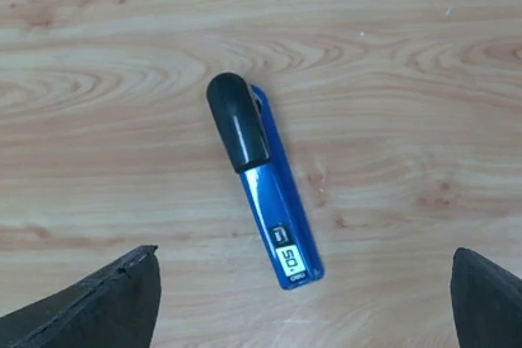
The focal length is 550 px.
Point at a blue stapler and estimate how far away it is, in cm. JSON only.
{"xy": [237, 98], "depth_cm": 34.5}
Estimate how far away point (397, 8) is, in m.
0.407
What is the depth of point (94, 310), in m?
0.102
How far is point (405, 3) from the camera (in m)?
0.407
